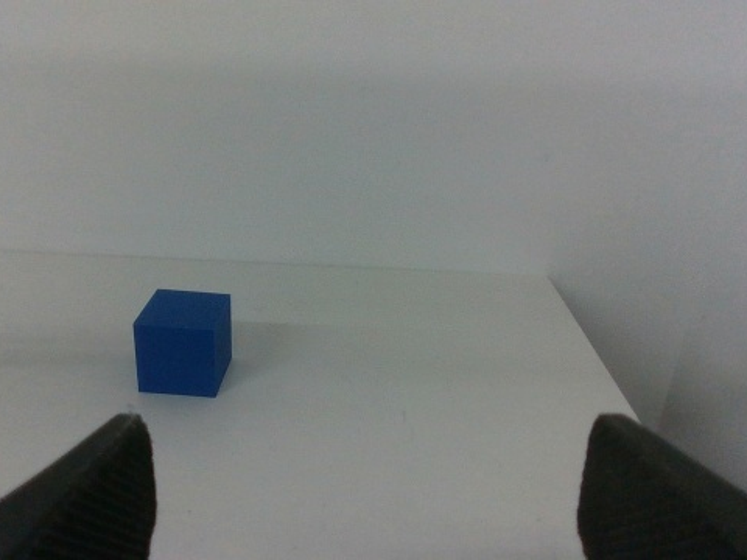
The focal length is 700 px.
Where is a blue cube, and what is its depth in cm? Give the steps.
Location: (182, 343)
Edges: (179, 393), (186, 291)
Size in pixels = √((186 - 179)² + (393 - 291)²) = 102 px
Real size ≈ 6.9 cm
Distance = focal length × real size / size in pixels = 700 × 6.9 / 102 = 47.4 cm
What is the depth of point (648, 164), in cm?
60.9
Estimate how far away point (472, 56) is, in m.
0.57
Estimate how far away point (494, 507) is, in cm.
37.3
